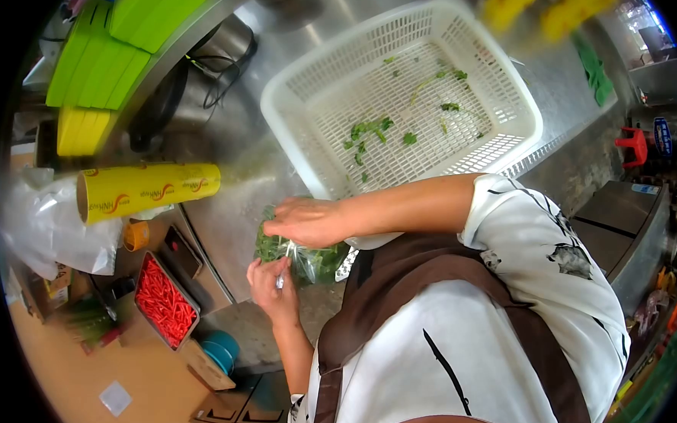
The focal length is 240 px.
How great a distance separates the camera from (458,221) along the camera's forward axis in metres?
0.26

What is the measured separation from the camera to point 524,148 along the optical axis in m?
0.32

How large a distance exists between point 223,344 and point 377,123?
1808 millimetres

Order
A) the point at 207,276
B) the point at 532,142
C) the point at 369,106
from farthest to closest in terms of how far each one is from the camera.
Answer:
the point at 207,276, the point at 369,106, the point at 532,142

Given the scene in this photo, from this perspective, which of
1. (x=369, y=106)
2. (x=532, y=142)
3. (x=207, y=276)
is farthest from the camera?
(x=207, y=276)

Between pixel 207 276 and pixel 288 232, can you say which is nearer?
pixel 288 232

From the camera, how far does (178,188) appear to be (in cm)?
39.7

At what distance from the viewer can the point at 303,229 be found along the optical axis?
32.0 centimetres

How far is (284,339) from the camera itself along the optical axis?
35.0 cm

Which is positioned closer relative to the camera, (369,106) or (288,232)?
(288,232)

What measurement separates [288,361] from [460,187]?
0.39m

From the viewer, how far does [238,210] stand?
0.55 meters

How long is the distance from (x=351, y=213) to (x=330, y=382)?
8.01 inches

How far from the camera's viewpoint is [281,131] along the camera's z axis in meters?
0.37

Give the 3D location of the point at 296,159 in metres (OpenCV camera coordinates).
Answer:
(-0.070, -0.085, 0.374)

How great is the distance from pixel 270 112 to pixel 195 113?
0.25 m

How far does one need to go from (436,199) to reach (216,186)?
50.5 centimetres

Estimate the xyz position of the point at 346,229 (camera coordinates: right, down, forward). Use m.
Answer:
(0.011, 0.023, 0.306)

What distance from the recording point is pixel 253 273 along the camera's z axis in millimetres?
360

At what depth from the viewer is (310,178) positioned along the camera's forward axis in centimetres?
37.8

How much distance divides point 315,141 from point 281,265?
0.27 m

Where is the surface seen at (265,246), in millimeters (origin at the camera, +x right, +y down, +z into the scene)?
(-138, 66, 429)

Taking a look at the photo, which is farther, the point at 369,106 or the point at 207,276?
the point at 207,276
